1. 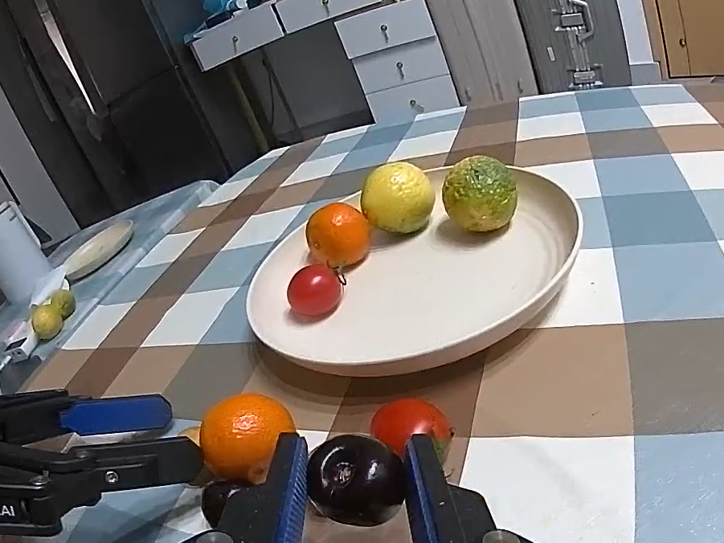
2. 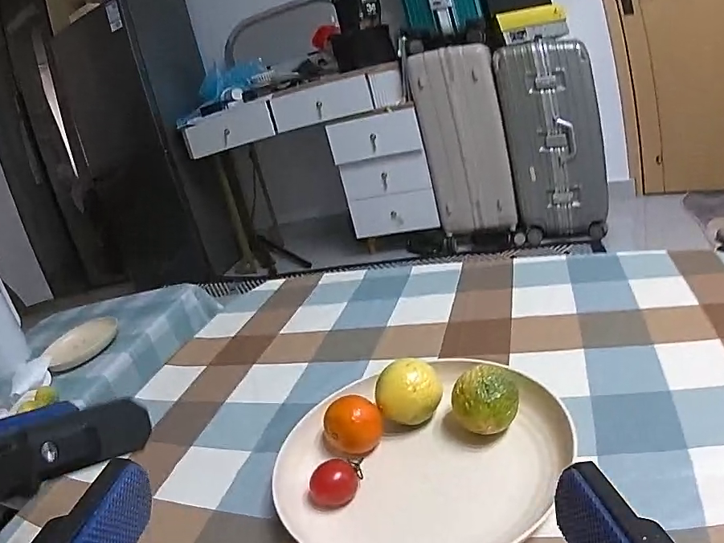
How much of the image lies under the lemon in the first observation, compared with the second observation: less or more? more
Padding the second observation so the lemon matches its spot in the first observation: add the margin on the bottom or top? bottom
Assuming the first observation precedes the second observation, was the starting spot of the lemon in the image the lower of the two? no
